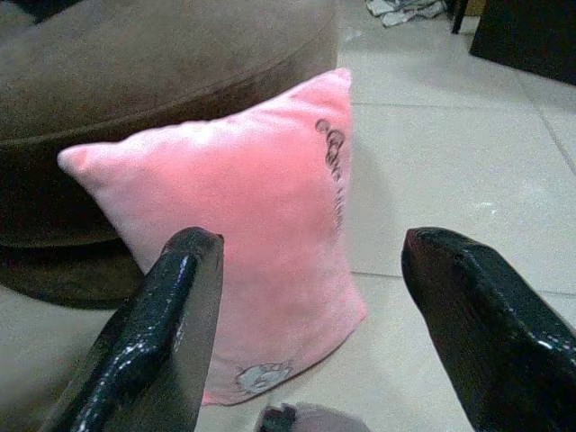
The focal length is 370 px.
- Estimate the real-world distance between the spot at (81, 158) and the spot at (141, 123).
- roughly 7.8cm
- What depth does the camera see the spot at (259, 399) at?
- Approximately 46.4cm.
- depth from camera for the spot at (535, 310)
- Somewhere near 6.2cm.
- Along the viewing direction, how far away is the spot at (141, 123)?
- Maybe 34.1cm.
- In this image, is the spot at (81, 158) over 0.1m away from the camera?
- yes
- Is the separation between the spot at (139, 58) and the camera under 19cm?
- no
